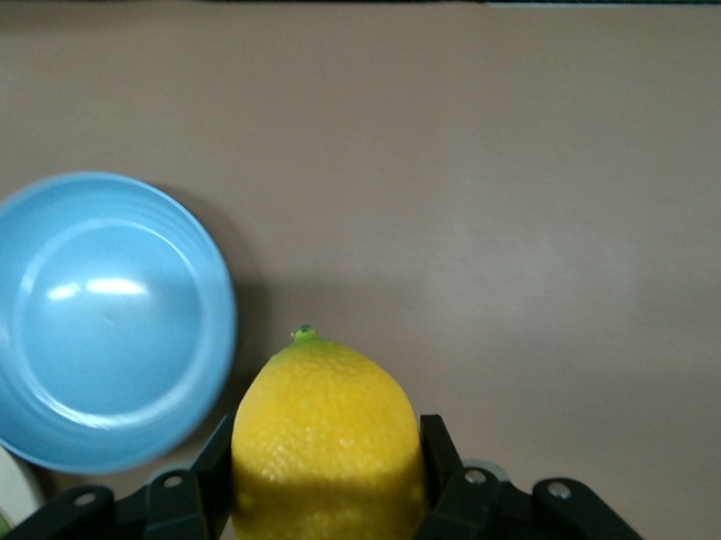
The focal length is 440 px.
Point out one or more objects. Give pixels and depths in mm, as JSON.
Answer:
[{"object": "yellow lemon", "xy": [320, 395], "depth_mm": 124}]

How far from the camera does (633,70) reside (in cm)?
30.6

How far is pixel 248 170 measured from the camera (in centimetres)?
31.4

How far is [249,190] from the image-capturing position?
31.3 centimetres

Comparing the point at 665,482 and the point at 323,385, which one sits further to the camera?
the point at 665,482

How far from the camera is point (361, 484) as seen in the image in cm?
11.1

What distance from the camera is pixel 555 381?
30.0 centimetres

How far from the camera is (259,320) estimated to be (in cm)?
30.9

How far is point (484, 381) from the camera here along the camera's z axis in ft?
0.99

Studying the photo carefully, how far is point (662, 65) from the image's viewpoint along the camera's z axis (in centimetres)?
30.6

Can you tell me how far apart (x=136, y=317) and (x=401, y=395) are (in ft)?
0.78

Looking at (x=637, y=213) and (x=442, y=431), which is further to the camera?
(x=637, y=213)

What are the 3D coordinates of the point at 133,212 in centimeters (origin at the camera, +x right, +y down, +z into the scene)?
(-16.0, -4.2, 30.1)

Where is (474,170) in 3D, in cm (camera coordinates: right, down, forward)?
(7.9, -7.2, 30.8)

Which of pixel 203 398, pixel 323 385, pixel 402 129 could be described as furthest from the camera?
pixel 402 129

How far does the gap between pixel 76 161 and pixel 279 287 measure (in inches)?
7.03

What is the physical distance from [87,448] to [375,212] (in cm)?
25.5

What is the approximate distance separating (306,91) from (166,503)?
0.925 ft
